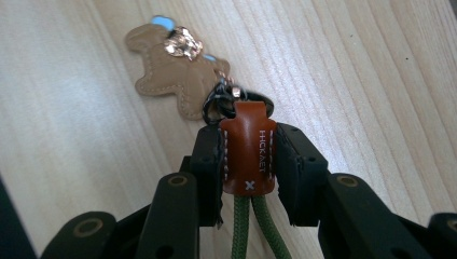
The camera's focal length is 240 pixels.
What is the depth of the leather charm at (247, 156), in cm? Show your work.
Real size ≈ 3.4 cm
Edge pixels: (247, 101), (247, 194)
Size in the image = 194 - 101 = 93 px
Depth = focal length × real size / size in the image = 240 × 3.4 / 93 = 8.8 cm
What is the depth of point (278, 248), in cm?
9.6
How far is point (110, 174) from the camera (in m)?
0.128
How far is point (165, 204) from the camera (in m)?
0.058
